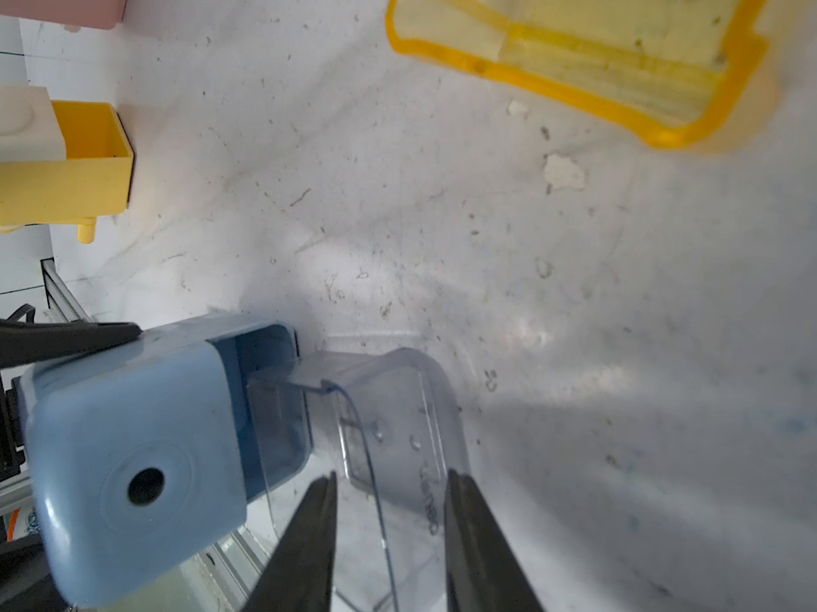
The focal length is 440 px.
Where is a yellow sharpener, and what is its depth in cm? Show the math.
Pixel: (30, 158)
Opposite edges: (16, 228), (34, 87)
Size in the image = √((34 - 16)² + (228 - 87)²) = 142 px
Physical size ≈ 7.5 cm
Distance from the camera = focal length × physical size / size in the image = 440 × 7.5 / 142 = 23.2 cm
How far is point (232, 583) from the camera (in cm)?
25.3
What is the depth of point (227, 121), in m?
0.18
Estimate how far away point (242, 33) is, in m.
0.16
